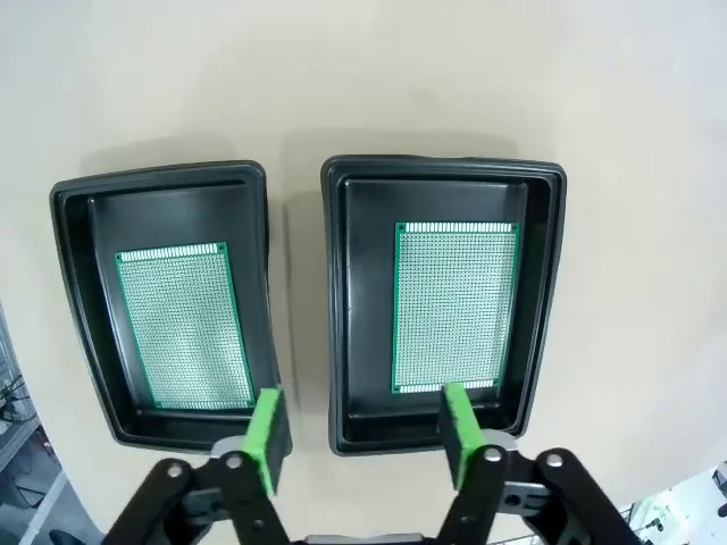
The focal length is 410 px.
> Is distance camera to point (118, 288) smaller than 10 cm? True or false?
false
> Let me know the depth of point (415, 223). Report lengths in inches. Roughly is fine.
10 in
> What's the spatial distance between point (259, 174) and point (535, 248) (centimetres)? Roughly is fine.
17 cm
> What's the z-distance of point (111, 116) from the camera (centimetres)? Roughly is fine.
21 cm
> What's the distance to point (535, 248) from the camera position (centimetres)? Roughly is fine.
24 cm
